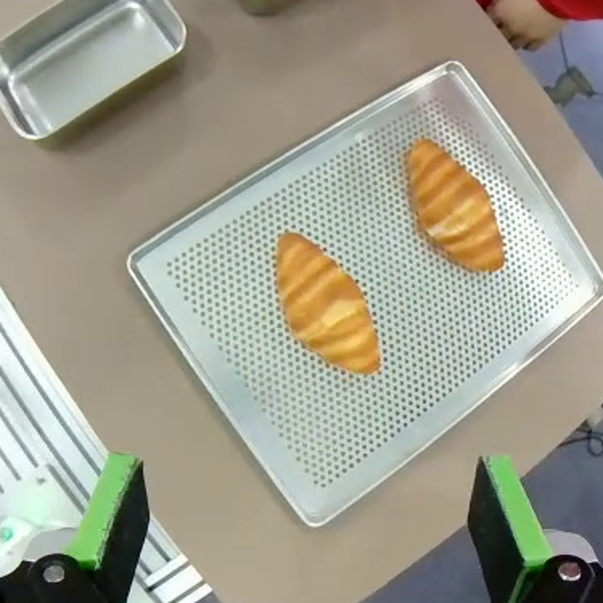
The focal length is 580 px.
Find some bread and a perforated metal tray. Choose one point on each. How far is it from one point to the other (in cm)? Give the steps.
Bread: at (322, 299), depth ≈ 49.7 cm
Perforated metal tray: at (330, 431), depth ≈ 53.5 cm
Difference across the image ≈ 12.3 cm
Depth difference = 53.5 − 49.7 = 3.8 cm
Straight-line distance = √(difference across the image² + depth difference²) = √(12.3² + 3.8²) = 12.9 cm
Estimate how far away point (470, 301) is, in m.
0.568
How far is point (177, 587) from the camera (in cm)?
62.8
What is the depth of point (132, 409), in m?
0.513
